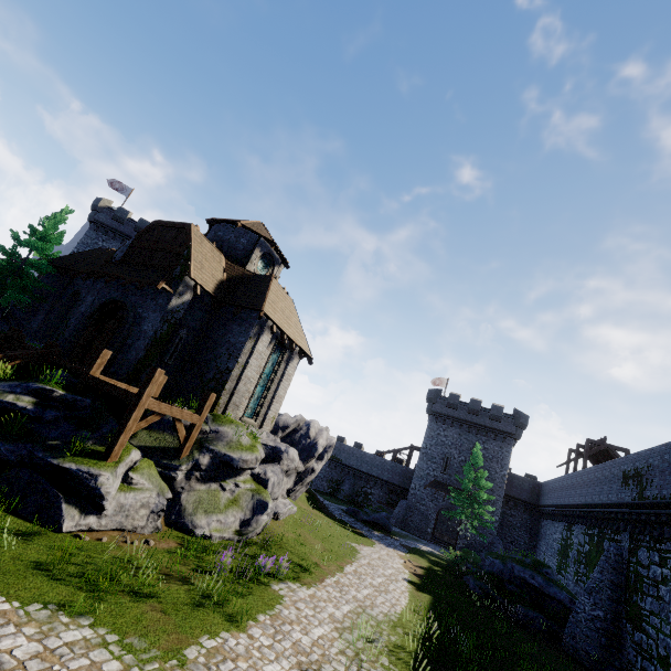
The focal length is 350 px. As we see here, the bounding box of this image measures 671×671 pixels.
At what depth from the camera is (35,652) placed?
18.7 feet

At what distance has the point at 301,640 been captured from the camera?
9.16 metres

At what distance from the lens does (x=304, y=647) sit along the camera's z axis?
8914 millimetres

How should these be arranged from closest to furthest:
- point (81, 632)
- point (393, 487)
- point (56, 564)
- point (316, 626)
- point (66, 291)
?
point (81, 632), point (56, 564), point (316, 626), point (66, 291), point (393, 487)

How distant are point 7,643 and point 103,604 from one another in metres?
2.00

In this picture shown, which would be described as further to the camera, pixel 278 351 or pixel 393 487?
pixel 393 487

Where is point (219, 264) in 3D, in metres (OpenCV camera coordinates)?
(-6.95, -4.25, 21.11)

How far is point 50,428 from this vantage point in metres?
11.3

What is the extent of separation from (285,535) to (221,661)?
9.87m

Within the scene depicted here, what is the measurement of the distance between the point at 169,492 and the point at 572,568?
28518 mm

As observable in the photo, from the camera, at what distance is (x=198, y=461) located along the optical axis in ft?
46.9

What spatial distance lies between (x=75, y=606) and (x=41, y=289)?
90.8ft

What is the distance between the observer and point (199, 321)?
63.7 ft

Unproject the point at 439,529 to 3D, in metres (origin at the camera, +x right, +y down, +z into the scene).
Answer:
(13.81, 25.64, 46.83)

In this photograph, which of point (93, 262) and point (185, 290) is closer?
point (185, 290)

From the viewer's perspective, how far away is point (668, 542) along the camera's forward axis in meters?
14.6

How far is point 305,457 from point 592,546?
1933 centimetres

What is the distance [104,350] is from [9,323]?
1709 cm

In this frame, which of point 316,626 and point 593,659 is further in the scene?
point 593,659

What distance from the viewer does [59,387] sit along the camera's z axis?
477 inches

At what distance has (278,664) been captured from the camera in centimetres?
783

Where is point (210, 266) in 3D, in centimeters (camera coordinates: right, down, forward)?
(-707, -390, 1996)

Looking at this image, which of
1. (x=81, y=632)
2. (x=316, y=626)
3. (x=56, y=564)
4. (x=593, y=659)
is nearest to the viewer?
(x=81, y=632)
